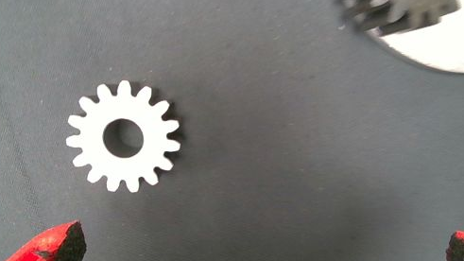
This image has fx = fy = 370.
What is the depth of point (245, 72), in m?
0.168
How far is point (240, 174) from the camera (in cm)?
17.7
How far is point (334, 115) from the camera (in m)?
0.176
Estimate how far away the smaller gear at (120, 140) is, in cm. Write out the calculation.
Real size: about 3.8 cm
Edge pixels: (105, 176), (145, 87)
Size in the image = sqrt((145 - 105)^2 + (176 - 87)^2) = 98 px
Distance = focal length * real size / size in the image = 370 * 3.8 / 98 = 14.3 cm
